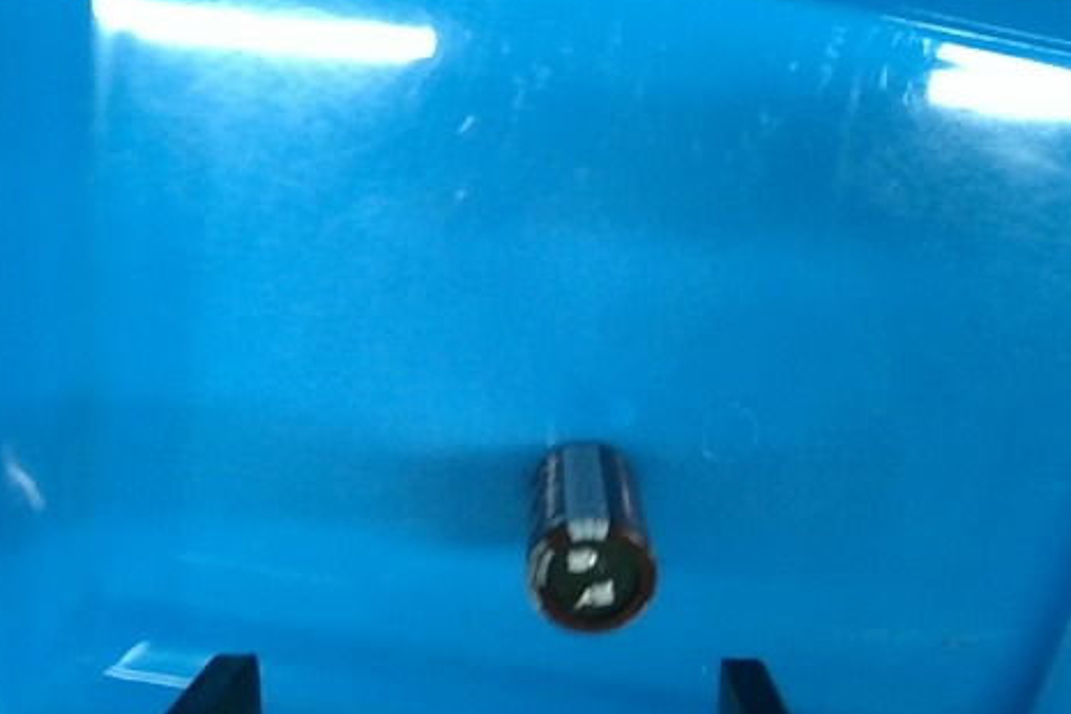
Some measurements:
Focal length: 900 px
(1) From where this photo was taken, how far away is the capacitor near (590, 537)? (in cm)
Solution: roughly 19.9 centimetres
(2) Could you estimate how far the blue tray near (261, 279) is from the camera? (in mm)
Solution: roughly 227 millimetres
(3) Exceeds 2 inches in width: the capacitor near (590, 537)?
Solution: no
